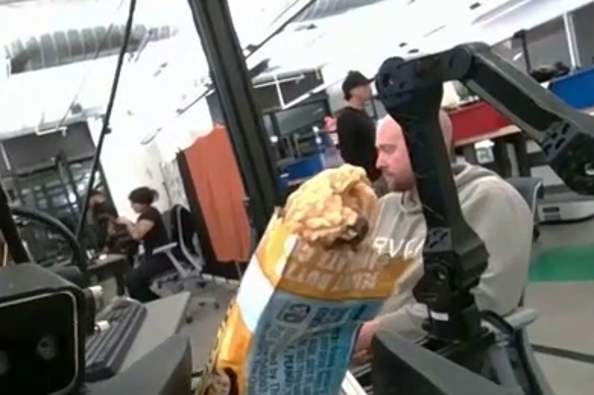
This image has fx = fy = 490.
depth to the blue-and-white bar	90 millimeters
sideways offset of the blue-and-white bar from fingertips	4 millimeters to the left
